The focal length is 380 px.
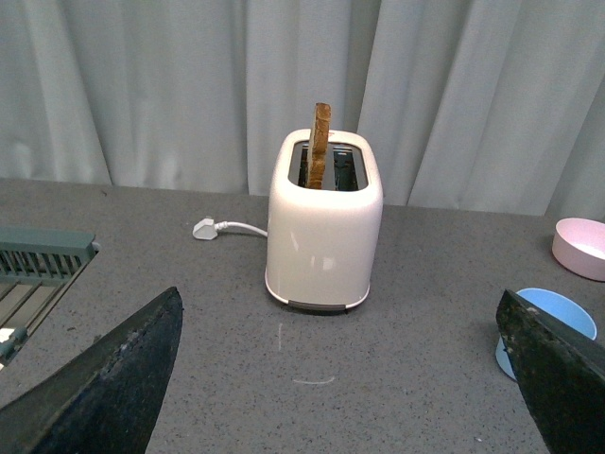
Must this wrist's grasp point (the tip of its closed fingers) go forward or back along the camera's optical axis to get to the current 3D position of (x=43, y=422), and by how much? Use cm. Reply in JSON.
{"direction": "back", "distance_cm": 4.4}

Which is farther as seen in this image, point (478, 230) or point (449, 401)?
point (478, 230)

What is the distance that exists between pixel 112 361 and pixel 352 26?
2.030ft

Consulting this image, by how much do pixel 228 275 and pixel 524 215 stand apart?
572mm

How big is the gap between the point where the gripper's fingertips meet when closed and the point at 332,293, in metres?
0.358

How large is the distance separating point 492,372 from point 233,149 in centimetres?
53.2

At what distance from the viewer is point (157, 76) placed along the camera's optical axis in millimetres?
630

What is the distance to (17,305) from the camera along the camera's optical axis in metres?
0.513

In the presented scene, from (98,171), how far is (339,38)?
50.9cm

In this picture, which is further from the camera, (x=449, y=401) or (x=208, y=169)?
(x=208, y=169)

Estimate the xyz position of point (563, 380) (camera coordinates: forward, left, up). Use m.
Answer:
(0.076, -0.054, -0.030)

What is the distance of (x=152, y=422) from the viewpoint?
0.281 feet

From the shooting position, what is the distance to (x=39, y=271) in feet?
1.902

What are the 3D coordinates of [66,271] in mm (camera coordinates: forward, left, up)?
(580, 365, -61)

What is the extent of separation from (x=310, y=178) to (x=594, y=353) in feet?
1.147

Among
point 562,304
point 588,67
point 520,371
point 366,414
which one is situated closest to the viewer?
point 520,371

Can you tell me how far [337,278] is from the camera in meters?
0.444

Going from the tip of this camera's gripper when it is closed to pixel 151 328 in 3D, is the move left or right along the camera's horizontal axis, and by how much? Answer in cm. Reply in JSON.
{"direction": "left", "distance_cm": 4.3}

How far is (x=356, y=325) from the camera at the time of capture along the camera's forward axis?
46.6 centimetres

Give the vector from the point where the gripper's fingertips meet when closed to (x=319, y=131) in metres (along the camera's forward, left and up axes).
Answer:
(0.284, -0.008, 0.121)

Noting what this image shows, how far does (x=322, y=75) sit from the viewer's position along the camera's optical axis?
598 millimetres

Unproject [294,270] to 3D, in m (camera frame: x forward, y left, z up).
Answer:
(0.440, 0.009, -0.045)

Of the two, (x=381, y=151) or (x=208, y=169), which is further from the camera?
(x=208, y=169)

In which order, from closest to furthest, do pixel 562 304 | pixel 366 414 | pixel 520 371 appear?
pixel 520 371
pixel 366 414
pixel 562 304

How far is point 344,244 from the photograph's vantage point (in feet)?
1.365

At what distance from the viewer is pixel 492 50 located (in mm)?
549

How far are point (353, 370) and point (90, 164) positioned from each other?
0.617 m
